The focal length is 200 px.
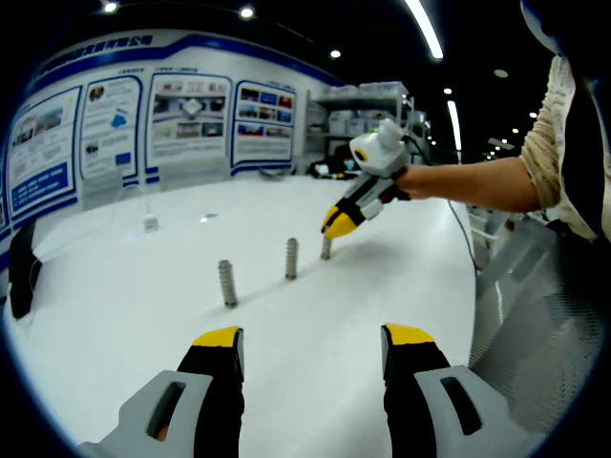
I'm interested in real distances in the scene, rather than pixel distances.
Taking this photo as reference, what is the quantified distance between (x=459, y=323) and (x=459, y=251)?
279mm

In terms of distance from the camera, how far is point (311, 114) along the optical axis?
9.040 feet

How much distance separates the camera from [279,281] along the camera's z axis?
0.871ft

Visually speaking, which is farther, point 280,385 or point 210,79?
point 210,79

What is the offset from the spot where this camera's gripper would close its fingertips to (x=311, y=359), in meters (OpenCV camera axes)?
(-0.001, 0.054, 0.042)

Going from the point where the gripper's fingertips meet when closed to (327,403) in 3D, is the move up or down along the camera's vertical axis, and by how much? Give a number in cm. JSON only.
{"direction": "down", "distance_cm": 7.3}

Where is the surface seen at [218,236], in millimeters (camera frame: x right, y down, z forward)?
(-185, 5, 386)

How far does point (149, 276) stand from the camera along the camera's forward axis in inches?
9.15

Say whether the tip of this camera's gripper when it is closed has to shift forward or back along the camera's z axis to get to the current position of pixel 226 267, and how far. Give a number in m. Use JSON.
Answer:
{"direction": "forward", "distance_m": 0.076}

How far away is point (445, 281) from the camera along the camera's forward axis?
275mm

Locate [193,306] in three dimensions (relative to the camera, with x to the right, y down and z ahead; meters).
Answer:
(-0.135, 0.086, 0.200)

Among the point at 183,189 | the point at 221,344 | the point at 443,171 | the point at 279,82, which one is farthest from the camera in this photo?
the point at 279,82

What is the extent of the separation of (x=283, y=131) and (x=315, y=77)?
118.9 centimetres

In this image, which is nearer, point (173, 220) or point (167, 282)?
point (167, 282)

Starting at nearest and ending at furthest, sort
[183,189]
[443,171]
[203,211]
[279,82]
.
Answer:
[443,171], [203,211], [183,189], [279,82]

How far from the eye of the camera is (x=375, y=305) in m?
0.230

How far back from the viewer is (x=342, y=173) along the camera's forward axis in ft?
4.678

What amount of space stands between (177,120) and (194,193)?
144.7 centimetres

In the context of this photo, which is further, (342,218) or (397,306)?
(342,218)

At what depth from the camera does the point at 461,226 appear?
1.919 ft

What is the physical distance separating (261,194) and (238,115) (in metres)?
1.788

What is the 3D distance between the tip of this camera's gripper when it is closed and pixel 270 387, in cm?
7.4

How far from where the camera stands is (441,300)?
233mm

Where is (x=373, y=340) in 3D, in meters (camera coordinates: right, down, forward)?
(0.067, 0.108, 0.179)

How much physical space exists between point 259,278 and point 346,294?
11.9 cm

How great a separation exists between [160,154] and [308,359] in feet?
7.137

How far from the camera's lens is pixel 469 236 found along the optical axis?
50.1cm
